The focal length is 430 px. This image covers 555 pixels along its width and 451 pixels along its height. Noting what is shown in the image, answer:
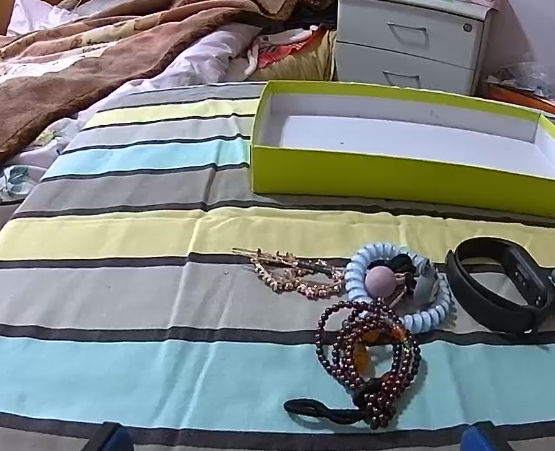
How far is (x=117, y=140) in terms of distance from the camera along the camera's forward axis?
363 millimetres

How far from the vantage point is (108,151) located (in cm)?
34.6

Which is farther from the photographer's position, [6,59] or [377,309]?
[6,59]

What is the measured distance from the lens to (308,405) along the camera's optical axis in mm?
152

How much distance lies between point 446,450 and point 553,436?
2.12 inches

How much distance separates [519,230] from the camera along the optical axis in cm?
25.5

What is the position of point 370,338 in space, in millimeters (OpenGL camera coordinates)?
(41, -49, -180)

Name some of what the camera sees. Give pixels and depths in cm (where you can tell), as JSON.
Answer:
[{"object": "empty lime-green box", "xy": [419, 150]}, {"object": "pale blue coil tie", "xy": [402, 291]}, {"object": "gold hair pin", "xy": [295, 274], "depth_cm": 21.8}, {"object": "black wristband", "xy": [498, 284]}, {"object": "grey nightstand", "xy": [412, 36], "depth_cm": 100.0}]

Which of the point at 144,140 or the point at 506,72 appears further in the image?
the point at 506,72

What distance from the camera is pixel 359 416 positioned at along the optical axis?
144mm

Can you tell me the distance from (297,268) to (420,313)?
0.226ft

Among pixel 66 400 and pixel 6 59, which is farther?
pixel 6 59

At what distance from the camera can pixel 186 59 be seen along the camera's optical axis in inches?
29.45

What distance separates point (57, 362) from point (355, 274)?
0.15 m

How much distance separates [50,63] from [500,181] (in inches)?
44.20

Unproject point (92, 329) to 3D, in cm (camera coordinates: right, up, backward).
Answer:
(-9.1, -4.7, -18.9)

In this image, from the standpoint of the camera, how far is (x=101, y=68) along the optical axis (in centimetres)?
83.9

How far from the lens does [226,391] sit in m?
0.16
